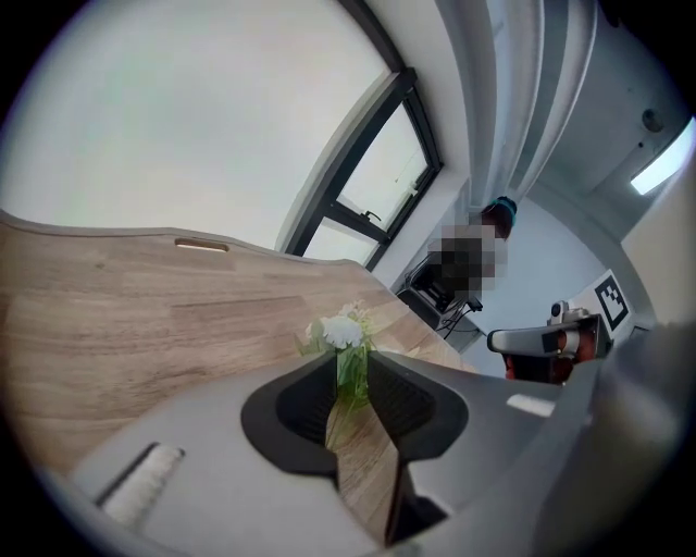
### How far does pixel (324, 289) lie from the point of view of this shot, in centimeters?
43.0 cm.

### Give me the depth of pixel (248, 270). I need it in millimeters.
315 mm.

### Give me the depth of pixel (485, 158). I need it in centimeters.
96.6 cm.

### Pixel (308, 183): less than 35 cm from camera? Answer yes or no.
No.

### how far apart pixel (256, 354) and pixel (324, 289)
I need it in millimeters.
257 mm.

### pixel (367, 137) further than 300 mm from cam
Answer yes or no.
Yes.

